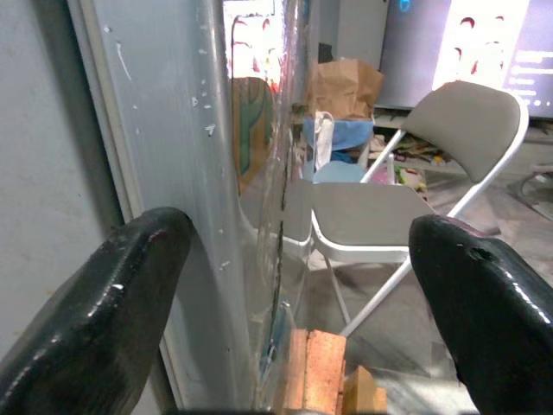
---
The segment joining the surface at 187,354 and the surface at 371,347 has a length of 1023mm.
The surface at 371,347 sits 1034mm from the camera.
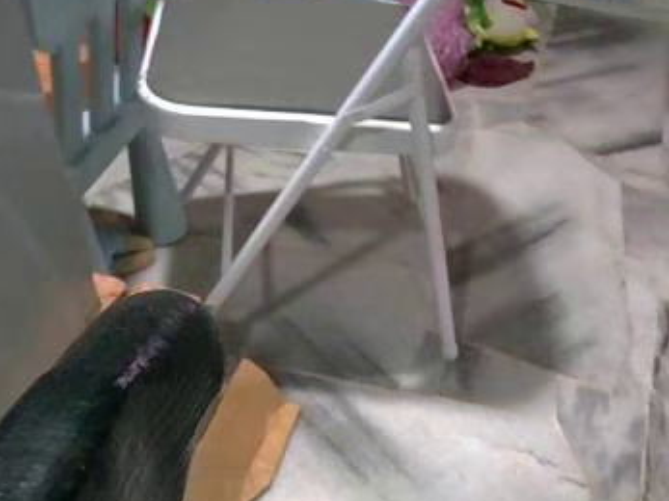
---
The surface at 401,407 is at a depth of 1066mm.
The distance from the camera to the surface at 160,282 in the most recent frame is 1219mm.
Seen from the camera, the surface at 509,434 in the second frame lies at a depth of 1042mm.
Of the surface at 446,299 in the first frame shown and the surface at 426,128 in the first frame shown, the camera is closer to the surface at 446,299 in the first frame shown.
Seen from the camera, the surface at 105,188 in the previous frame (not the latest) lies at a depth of 103mm.
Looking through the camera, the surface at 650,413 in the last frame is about 1086mm away.
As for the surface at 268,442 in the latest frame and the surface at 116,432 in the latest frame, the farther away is the surface at 268,442 in the latest frame.
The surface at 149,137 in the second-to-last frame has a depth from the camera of 90mm.
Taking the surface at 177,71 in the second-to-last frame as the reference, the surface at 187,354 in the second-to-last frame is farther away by 44mm.
